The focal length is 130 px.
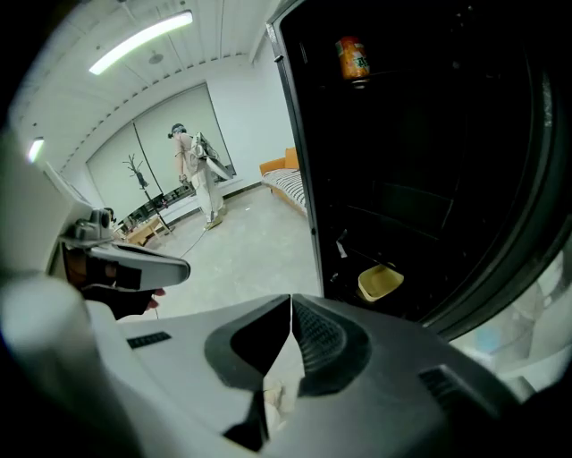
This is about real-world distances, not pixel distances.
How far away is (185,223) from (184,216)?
0.273 metres

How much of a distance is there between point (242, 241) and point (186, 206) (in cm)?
199.4

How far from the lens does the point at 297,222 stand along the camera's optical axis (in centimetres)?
139.7

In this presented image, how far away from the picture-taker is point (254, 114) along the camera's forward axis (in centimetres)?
225.4

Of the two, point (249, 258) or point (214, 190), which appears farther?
point (214, 190)

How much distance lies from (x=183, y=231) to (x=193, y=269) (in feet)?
4.136

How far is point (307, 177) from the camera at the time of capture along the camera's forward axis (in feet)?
0.904

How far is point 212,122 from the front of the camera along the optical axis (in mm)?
2119

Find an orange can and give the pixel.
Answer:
[351,58]

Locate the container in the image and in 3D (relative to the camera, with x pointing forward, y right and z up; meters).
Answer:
[381,283], at (0.429, 0.344, -0.210)

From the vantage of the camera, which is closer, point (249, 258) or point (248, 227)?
point (249, 258)

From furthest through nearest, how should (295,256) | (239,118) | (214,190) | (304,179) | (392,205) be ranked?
(239,118) > (214,190) > (295,256) > (392,205) > (304,179)

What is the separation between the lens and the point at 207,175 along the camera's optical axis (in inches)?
68.78

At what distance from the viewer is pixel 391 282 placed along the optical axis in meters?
0.406

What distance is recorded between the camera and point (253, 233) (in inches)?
56.18

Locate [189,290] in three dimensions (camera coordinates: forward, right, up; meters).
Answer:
(0.929, -0.862, -0.537)

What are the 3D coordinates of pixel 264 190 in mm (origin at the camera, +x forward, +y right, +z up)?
(2586, -511, 744)

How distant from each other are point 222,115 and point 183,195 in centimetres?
189.2

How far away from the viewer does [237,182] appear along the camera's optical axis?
2.687 m
